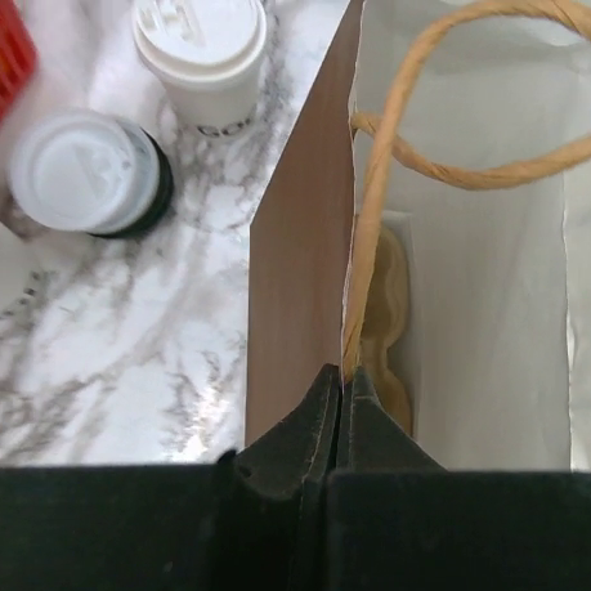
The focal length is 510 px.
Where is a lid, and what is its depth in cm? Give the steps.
Position in the image: (72, 170)
Edges: (9, 170), (134, 170)
Size in pixels = 134 - 9 = 125 px
Actual size ≈ 8.9 cm
Depth = focal length · actual size / size in pixels = 510 · 8.9 / 125 = 36.3 cm
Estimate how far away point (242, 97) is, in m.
0.375
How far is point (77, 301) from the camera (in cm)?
39.9
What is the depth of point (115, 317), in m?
0.402
